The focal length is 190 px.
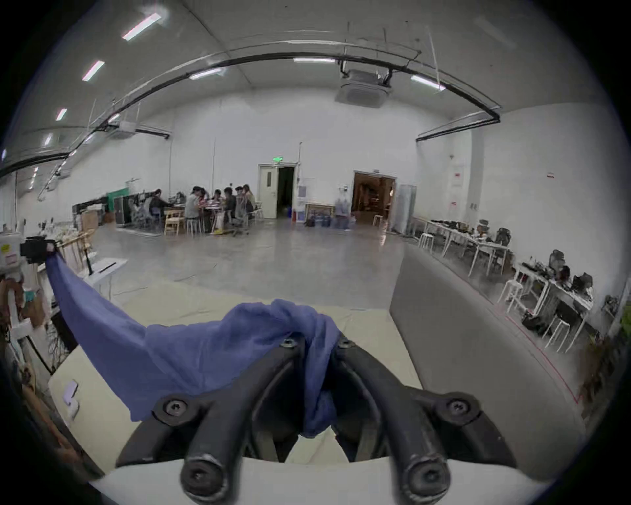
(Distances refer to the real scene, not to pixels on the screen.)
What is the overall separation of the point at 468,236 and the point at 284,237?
474.1cm

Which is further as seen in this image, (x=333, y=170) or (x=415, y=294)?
(x=333, y=170)

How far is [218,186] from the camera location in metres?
6.445

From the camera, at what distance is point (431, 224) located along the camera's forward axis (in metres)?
5.149

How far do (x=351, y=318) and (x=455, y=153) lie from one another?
8135 mm

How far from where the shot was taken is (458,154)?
5.252 metres

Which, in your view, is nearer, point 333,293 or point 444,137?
point 333,293

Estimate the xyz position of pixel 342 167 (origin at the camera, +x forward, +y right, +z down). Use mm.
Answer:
(6238, 970, -3077)

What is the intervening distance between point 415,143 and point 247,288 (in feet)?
24.659

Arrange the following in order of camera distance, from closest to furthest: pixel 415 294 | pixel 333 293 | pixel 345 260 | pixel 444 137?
pixel 415 294
pixel 333 293
pixel 345 260
pixel 444 137

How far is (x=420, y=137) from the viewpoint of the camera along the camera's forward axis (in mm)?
5376

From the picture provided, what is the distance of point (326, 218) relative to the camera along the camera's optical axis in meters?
6.154

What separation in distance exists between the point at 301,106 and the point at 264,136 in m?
1.810

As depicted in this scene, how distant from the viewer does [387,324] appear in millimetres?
1117

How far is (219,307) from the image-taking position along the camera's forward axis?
112.1cm

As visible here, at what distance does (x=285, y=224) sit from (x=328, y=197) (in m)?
1.827

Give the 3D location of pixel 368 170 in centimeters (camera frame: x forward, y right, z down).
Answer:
(623.8, 194.7, -301.7)

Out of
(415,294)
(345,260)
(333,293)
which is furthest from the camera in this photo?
(345,260)

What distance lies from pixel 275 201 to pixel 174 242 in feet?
13.082

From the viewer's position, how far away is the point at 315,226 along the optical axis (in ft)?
20.835

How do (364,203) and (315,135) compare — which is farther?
(364,203)

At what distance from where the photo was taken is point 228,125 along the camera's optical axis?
18.470 feet

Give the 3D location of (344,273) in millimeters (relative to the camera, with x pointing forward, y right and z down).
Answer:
(3057, 485, 344)
